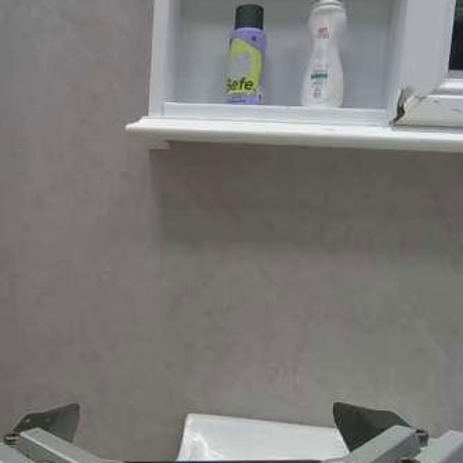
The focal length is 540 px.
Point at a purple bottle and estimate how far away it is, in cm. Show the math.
Position in the image: (249, 39)
Endpoints: (243, 102), (250, 4)
Size in the image = sqrt((250 - 243)**2 + (102 - 4)**2) = 98 px
Actual size ~ 11.1 cm
Distance = focal length * actual size / size in the image = 540 * 11.1 / 98 = 61.2 cm
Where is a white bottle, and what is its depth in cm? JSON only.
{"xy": [322, 80], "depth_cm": 59.3}
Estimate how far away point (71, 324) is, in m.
0.753
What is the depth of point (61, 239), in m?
0.739
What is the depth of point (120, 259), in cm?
73.1
